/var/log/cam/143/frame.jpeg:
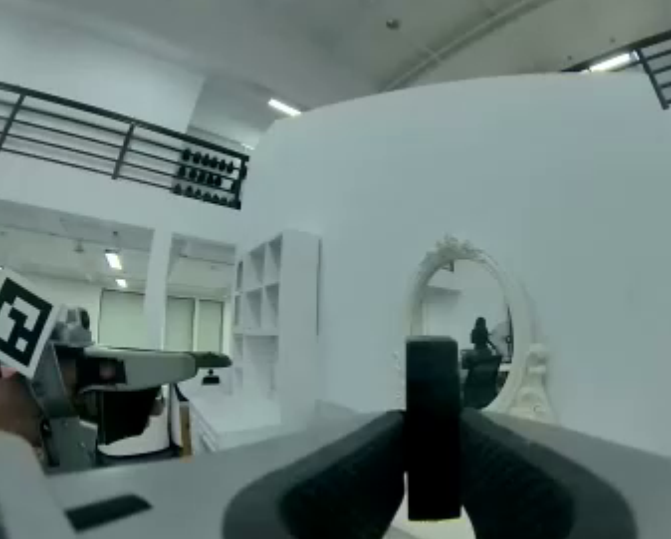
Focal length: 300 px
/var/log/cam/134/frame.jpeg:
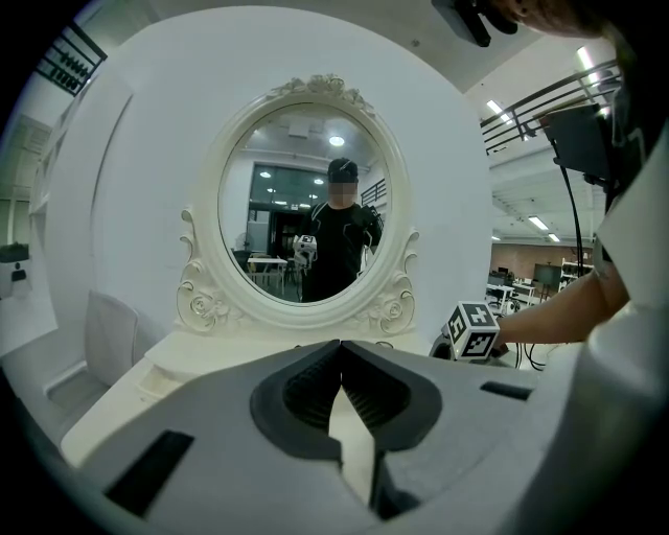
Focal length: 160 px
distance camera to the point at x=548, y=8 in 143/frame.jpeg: 281 cm
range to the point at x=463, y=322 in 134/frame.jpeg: 21 cm
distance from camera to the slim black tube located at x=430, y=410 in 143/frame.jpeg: 10 cm
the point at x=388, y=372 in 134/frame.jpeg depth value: 6 cm
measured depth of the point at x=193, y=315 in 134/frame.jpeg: 30 cm
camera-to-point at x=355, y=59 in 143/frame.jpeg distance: 477 cm
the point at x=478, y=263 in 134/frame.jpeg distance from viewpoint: 55 cm
